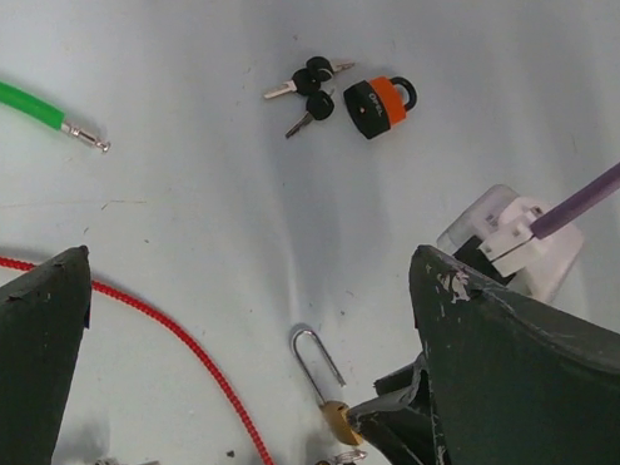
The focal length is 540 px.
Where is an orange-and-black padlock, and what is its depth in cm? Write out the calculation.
Pixel: (378, 108)
Opposite edges: (371, 80), (393, 125)
Size in the image = sqrt((393 - 371)^2 + (125 - 80)^2) = 50 px
Real size ≈ 4.1 cm
Distance from the camera = focal length * real size / size in the image = 540 * 4.1 / 50 = 44.3 cm
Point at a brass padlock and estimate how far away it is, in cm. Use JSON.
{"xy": [335, 409], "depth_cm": 36.4}
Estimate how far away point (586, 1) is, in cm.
64.7
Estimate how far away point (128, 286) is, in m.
0.35
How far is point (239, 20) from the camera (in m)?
0.43
